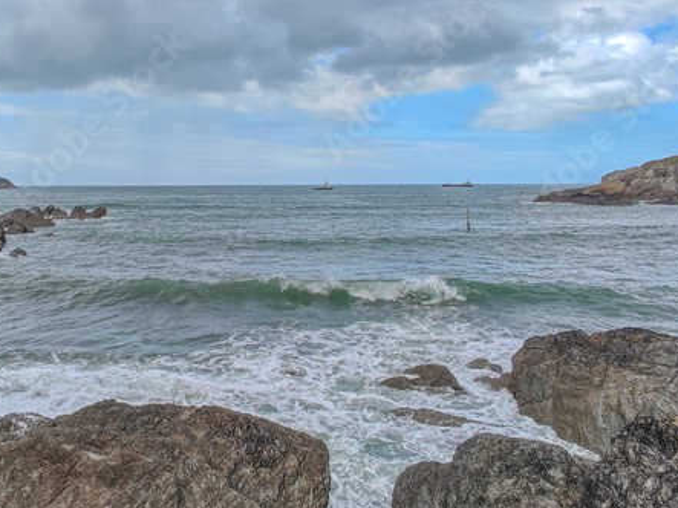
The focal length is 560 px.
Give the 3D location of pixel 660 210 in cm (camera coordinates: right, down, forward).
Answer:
(4015, -674, 8174)

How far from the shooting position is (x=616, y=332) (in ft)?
41.5

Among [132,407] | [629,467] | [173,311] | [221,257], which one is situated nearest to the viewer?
[629,467]

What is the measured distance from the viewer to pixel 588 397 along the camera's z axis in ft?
37.9

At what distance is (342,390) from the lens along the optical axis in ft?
43.4

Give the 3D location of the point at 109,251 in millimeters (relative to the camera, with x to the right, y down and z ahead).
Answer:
(-15514, -226, 34772)

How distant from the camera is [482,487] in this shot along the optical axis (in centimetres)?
719

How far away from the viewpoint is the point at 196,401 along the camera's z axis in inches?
475

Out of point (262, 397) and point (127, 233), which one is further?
point (127, 233)

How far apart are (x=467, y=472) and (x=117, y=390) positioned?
8.06 m

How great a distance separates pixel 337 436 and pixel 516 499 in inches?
180

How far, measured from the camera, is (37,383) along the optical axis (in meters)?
12.3

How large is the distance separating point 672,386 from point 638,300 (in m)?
13.6

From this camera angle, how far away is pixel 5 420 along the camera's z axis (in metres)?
9.73

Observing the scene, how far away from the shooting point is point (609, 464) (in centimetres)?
551

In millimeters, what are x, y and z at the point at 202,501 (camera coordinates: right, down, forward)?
(-1906, 3160, 7526)

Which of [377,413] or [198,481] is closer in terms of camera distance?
[198,481]

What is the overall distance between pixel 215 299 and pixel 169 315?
2873 mm

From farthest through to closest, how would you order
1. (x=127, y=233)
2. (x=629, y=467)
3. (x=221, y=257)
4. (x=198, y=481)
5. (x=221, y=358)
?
(x=127, y=233) > (x=221, y=257) > (x=221, y=358) > (x=198, y=481) > (x=629, y=467)

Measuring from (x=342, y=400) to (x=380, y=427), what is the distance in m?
1.53

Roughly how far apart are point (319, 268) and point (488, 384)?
16.4m

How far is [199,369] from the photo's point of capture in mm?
14351

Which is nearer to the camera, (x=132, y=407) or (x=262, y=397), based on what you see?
(x=132, y=407)
